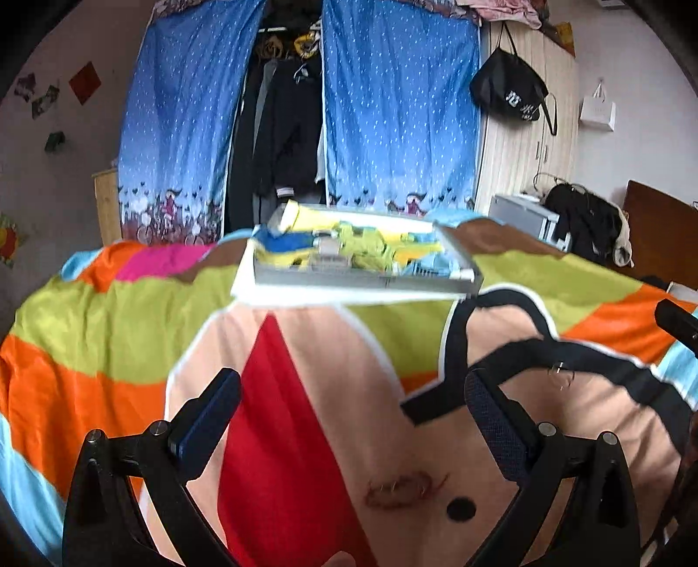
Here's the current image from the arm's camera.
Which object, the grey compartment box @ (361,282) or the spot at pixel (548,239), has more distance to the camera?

the spot at pixel (548,239)

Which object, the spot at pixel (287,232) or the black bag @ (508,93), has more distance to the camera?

the black bag @ (508,93)

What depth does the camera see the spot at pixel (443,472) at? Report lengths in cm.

20.9 cm

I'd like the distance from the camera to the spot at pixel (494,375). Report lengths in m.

0.308 m

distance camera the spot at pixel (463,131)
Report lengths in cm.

87.5 cm

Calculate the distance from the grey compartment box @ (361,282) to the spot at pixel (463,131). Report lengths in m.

0.933 m

